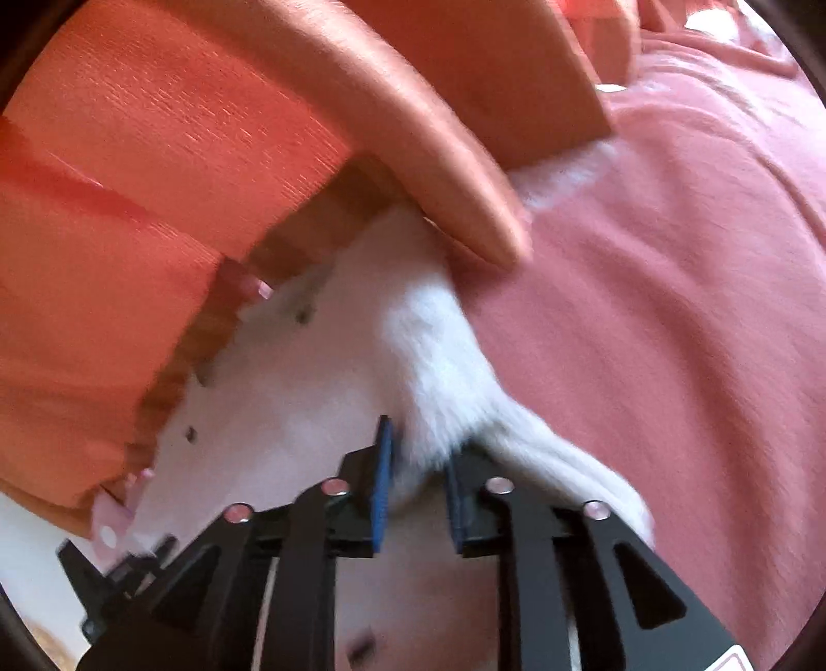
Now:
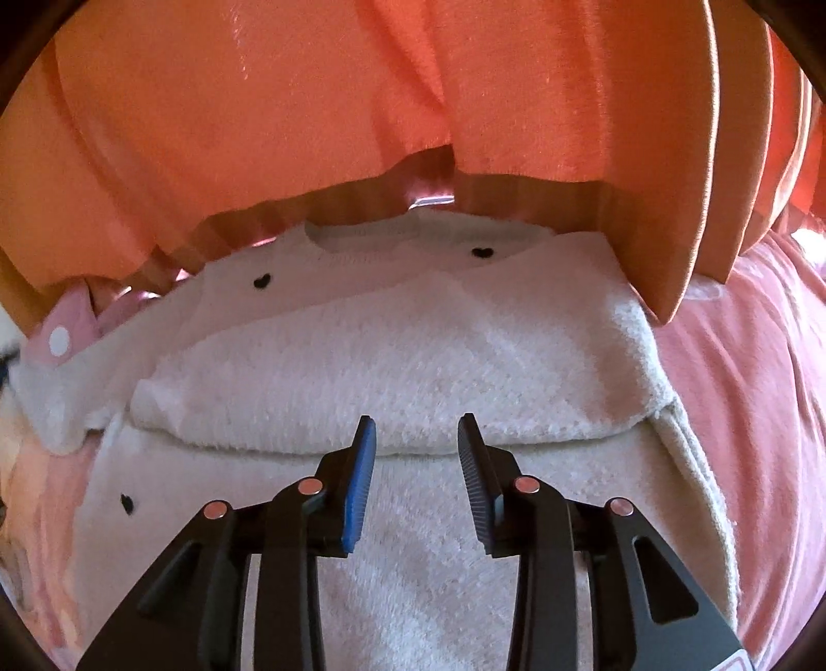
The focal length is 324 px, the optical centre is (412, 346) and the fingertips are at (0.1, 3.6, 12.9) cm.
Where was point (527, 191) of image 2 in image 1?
[293, 231]
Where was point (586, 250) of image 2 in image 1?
[373, 253]
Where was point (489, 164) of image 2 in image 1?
[246, 242]
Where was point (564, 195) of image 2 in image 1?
[328, 205]
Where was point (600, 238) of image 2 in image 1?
[397, 214]
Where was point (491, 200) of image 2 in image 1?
[277, 264]
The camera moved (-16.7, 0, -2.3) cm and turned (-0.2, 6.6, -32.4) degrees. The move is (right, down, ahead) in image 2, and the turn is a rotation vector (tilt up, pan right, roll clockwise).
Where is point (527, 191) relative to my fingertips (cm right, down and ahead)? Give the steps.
Match in image 1: (293, 231)
Lens distortion: too large to triangulate
Estimated depth ≈ 26.6 cm
Right of the camera ≈ 10.8 cm
Down from the camera ≈ -14.7 cm
From the fingertips = (right, down, depth) - fingertips = (10.8, -14.7, 26.6) - (0.1, 3.6, 12.9) = (10.7, -18.3, 13.7) cm
If I closed now, would that point be between the fingertips? no
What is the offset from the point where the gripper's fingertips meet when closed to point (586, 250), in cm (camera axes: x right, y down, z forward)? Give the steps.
Match in image 1: (373, 253)
Lens distortion: too large to triangulate
Estimated depth ≈ 25.2 cm
Right of the camera ≈ 15.6 cm
Down from the camera ≈ -8.7 cm
From the fingertips = (right, down, depth) - fingertips = (15.6, -8.7, 25.2) - (0.1, 3.6, 12.9) = (15.5, -12.3, 12.3) cm
If I closed now, would that point be between the fingertips? no
